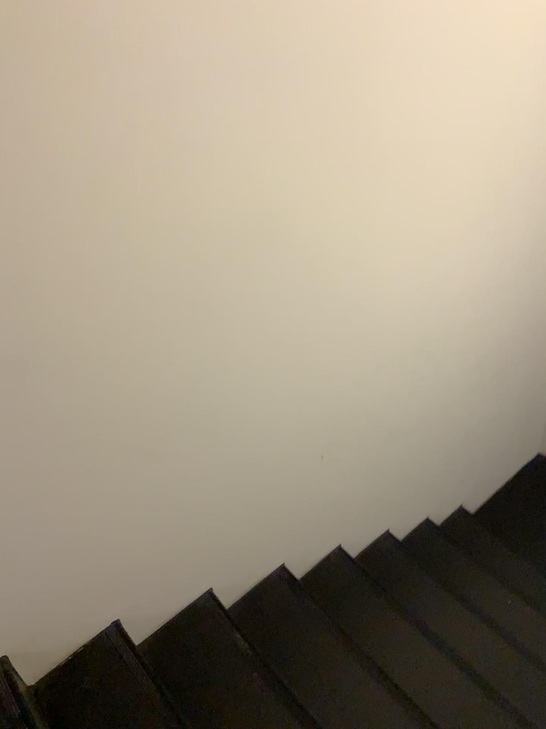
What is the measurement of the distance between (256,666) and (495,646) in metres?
0.96

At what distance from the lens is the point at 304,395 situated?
178 cm

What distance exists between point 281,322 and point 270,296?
96 mm

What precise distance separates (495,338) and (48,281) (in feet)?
6.11

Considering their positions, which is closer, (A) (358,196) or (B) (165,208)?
(B) (165,208)

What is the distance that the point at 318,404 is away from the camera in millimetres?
1843

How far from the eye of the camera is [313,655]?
73.3 inches

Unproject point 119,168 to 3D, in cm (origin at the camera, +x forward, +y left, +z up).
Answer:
(110, 28, 35)

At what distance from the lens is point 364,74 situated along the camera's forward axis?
1.37 meters

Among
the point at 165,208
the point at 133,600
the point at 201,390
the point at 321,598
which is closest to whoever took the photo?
the point at 165,208

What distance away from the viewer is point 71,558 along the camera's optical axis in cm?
145

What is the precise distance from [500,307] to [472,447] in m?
0.74

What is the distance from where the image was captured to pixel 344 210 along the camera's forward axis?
154cm

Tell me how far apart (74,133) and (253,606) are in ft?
5.16

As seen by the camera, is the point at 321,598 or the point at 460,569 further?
the point at 460,569

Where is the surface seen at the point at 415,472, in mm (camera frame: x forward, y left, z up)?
(2508, -583, -455)

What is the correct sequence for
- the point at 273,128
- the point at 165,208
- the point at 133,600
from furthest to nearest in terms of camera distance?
the point at 133,600 > the point at 273,128 > the point at 165,208

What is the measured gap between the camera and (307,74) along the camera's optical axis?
1.27m

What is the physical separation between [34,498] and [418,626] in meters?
1.39

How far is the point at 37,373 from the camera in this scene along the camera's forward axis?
1.17 meters

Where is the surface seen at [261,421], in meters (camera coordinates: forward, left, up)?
(1.70, 0.03, -0.17)

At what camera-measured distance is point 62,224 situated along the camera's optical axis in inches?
42.4

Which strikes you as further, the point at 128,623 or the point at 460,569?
the point at 460,569
